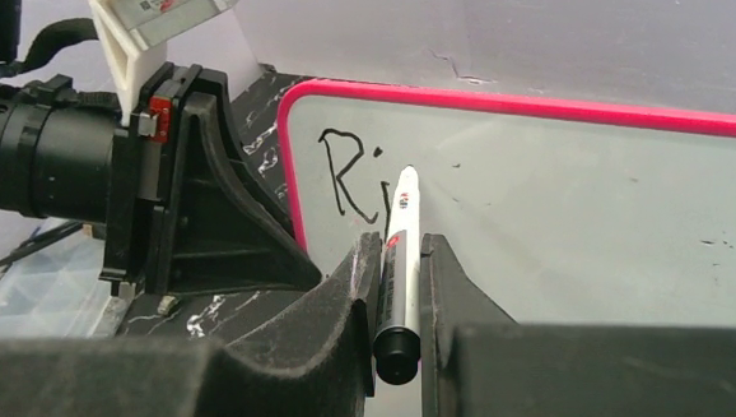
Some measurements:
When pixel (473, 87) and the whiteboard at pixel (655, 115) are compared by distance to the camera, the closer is the whiteboard at pixel (655, 115).
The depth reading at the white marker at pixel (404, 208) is 0.179 m.
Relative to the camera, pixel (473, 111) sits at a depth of 0.224 m.
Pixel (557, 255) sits 0.231 m from the camera.
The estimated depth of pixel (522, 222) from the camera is 0.233 m.
